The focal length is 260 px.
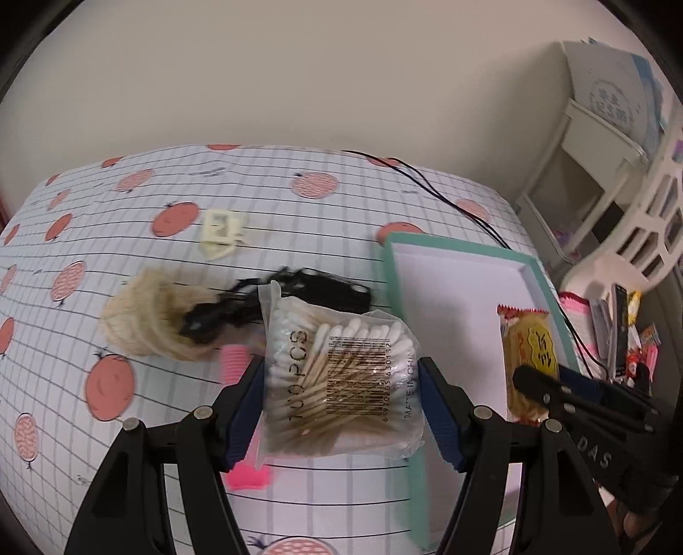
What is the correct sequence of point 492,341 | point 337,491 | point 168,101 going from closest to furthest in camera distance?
1. point 337,491
2. point 492,341
3. point 168,101

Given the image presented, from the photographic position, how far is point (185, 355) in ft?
0.537

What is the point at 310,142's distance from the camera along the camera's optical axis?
430 mm

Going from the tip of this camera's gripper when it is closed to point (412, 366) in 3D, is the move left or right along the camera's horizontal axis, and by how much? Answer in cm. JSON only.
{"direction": "right", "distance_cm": 2.9}

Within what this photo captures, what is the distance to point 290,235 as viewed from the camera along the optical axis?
0.910 feet

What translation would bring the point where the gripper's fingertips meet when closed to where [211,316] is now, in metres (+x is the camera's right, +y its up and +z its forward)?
(-0.094, 0.019, 0.045)

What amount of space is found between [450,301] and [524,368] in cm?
12.0

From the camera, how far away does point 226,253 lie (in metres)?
0.252

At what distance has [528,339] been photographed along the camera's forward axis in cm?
15.8

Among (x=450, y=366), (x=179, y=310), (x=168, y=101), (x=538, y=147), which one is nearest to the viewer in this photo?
(x=179, y=310)

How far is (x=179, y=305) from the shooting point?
0.188m

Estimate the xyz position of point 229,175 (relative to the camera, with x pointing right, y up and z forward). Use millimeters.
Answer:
(-158, 170, 325)

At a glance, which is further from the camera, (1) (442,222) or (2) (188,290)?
(1) (442,222)

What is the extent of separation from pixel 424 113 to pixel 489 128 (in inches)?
5.46

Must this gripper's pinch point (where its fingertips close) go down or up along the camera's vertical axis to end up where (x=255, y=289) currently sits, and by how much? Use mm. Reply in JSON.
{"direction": "up", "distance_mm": 38}

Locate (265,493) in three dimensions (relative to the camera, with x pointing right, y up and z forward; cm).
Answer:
(-5.3, -14.0, 14.0)

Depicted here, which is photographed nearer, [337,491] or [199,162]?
[337,491]

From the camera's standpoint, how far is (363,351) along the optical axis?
0.321 feet

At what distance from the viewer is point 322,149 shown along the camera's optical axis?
40.4 centimetres

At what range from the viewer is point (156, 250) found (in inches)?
9.43

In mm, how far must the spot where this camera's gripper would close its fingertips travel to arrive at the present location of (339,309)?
89

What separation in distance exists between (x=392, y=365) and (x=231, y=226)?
21.6 cm

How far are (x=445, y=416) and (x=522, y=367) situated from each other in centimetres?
12.2

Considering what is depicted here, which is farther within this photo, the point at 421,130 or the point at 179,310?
the point at 421,130

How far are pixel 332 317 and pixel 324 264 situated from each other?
162 mm

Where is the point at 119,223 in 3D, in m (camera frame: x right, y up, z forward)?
(-0.301, 0.096, 0.254)

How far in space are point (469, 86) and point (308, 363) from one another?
511mm
